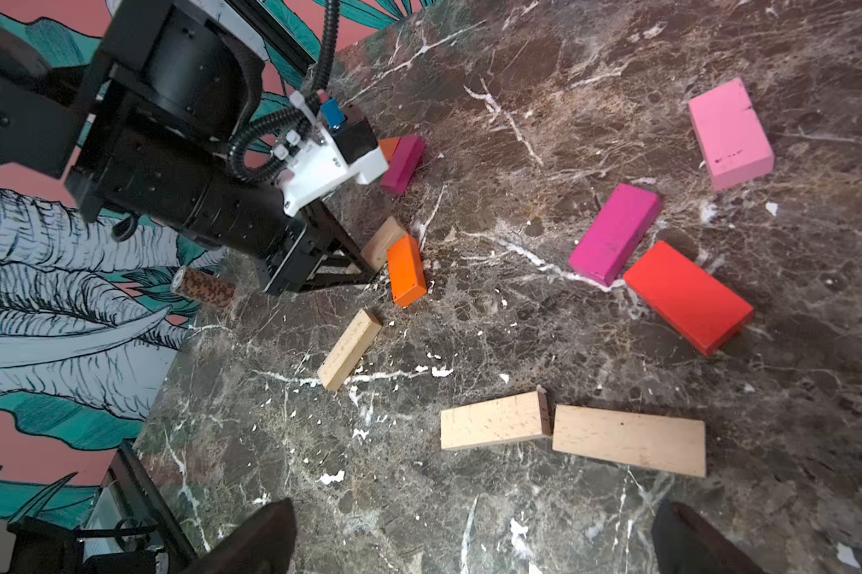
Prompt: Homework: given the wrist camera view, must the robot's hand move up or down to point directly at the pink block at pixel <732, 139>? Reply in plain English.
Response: Shift up, then it points at the pink block at pixel <732, 139>.

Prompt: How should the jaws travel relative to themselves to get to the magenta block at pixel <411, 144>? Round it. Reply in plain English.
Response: Move 0.07 metres to the left, 0.06 metres up and 0.37 metres forward.

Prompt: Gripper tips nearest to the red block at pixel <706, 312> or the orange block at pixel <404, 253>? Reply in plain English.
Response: The red block is nearest.

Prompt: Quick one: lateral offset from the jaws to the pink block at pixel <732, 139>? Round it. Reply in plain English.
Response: Something like 0.15 metres to the right.

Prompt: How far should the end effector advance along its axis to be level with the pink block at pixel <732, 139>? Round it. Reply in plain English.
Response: Still 0.17 metres.

